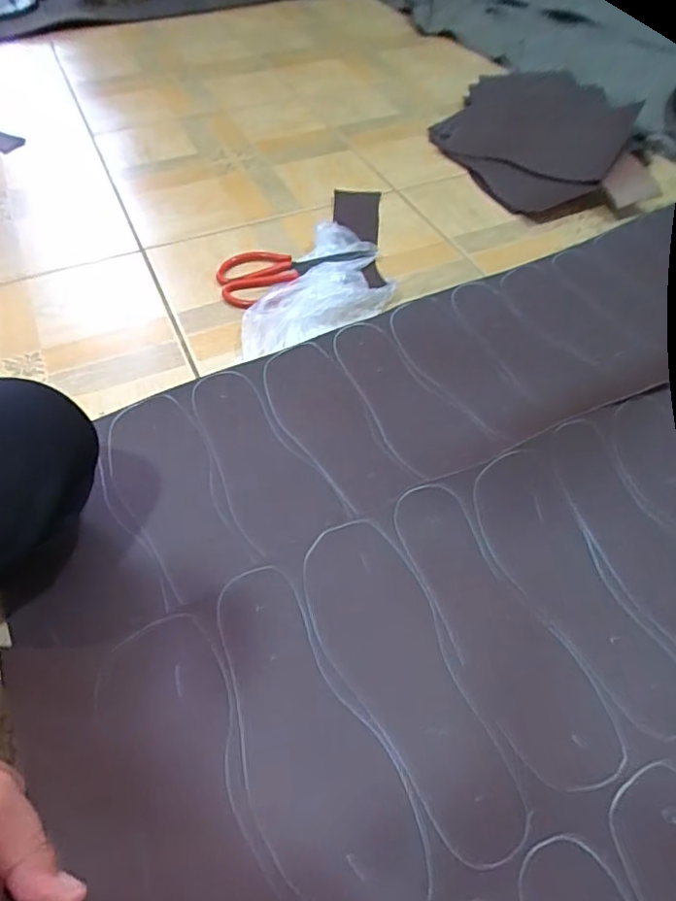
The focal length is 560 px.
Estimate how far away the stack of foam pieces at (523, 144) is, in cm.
89.2
